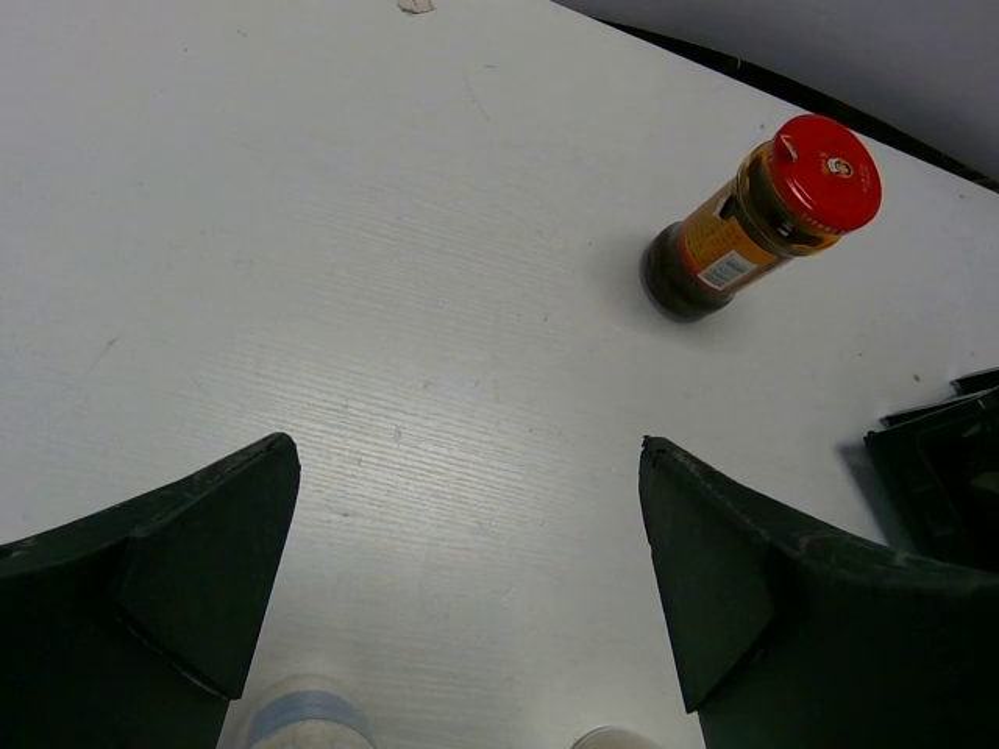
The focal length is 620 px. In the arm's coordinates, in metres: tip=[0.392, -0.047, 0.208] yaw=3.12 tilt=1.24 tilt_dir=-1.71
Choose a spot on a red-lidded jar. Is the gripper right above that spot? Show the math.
Red-lidded jar: at (806, 188)
Spot straight below the gripper: (361, 525)
Error right in the image ≈ 0.183 m
Error up in the image ≈ 0.154 m
Image right, in the arm's axes = (cos(yaw), sin(yaw)) = (cos(3.12), sin(3.12)) = (-1.000, 0.022)
Image up, in the arm's axes = (-sin(yaw), cos(yaw)) = (-0.022, -1.000)
Move = error right × image right + error up × image up = 0.183 × (-1.000, 0.022) + 0.154 × (-0.022, -1.000) = (-0.186, -0.150) m
Goal = tip + move = (0.392, -0.047) + (-0.186, -0.150) = (0.206, -0.197) m
Distance to move = √((-0.186)² + (-0.150)²) = 0.239 m
Lined up (within 0.02 m)? 0.239 ≥ 0.02, so no
